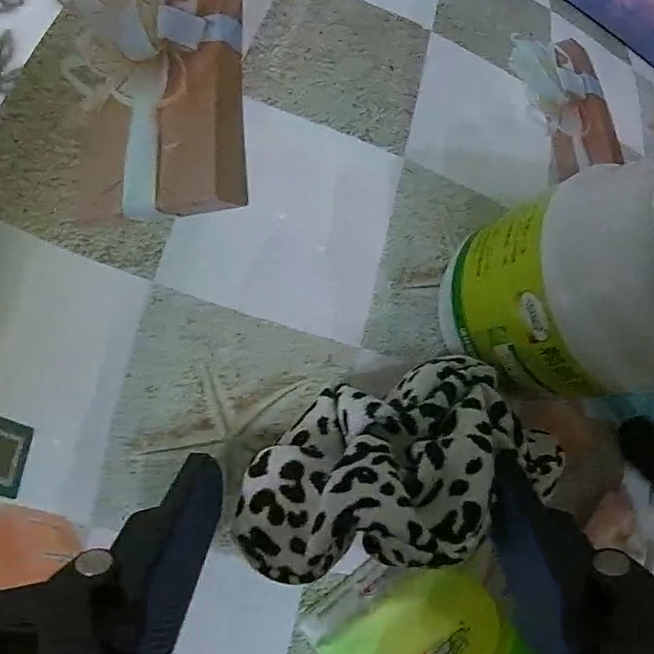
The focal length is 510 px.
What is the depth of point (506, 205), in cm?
18.0
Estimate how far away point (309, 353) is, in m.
0.146
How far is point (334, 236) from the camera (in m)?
0.154
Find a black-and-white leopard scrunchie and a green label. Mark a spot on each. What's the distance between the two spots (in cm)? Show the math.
Black-and-white leopard scrunchie: at (401, 468), depth ≈ 10.9 cm
Green label: at (498, 293), depth ≈ 12.6 cm
Gap in the image plane ≈ 4.8 cm
Depth gap = 12.6 − 10.9 = 1.7 cm
Straight-line distance = √(gap in the image plane² + depth gap²) = √(4.8² + 1.7²) = 5.1 cm
